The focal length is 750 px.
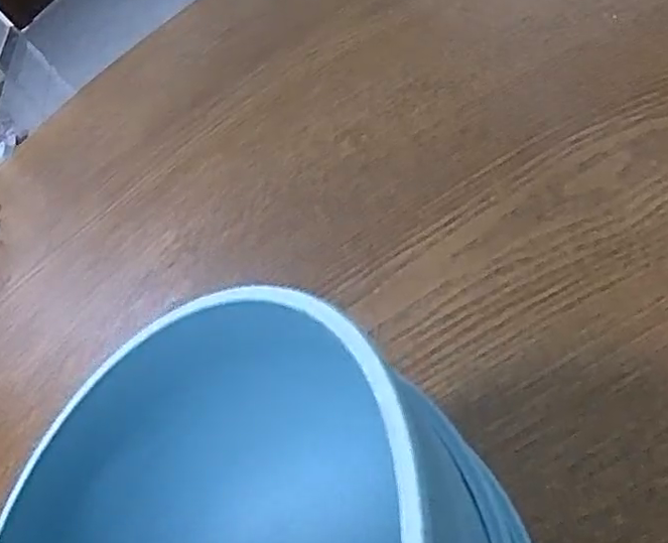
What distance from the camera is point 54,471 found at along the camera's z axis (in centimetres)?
17.4

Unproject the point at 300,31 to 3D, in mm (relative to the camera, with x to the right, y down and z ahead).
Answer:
(-27, -161, 485)

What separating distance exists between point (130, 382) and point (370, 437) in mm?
59

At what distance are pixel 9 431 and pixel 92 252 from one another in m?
0.12

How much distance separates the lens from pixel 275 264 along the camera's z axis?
0.35 meters

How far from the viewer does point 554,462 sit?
0.22m

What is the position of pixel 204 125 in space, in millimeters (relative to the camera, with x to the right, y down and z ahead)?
(-84, -95, 471)

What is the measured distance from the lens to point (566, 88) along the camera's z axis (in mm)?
323

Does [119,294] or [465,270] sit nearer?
[465,270]

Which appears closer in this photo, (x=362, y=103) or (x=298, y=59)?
(x=362, y=103)

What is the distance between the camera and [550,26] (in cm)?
35.8

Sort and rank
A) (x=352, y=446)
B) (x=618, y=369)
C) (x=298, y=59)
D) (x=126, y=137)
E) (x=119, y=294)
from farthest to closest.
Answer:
(x=126, y=137) > (x=298, y=59) > (x=119, y=294) > (x=618, y=369) > (x=352, y=446)

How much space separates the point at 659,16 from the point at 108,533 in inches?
12.63

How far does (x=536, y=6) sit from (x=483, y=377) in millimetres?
225

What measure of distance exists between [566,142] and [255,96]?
0.725 ft

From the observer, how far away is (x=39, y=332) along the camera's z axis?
17.19 inches

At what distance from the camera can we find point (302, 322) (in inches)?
5.51

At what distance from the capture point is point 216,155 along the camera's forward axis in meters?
0.44

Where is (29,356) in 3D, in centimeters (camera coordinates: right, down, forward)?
(-18.6, 4.2, 42.9)

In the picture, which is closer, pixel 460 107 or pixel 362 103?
pixel 460 107

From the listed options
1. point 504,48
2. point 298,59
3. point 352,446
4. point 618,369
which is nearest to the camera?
point 352,446

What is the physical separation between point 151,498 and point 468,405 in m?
0.12

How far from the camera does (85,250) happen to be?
0.46 m
